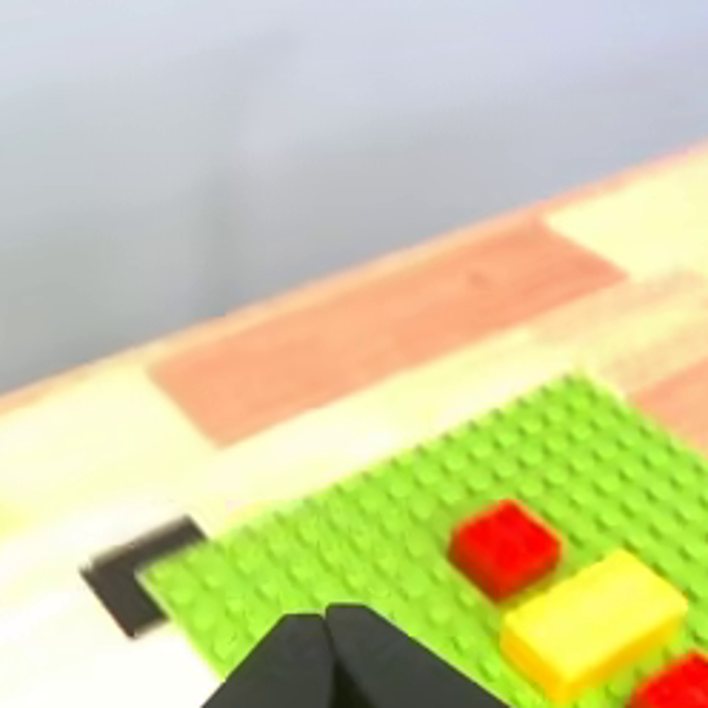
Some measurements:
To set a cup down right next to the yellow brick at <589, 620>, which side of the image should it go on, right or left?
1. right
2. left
1
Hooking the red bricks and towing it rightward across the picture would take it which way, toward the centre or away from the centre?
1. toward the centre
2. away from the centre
2
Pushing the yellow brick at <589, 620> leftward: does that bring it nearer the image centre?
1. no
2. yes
2
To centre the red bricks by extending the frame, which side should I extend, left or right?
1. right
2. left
1
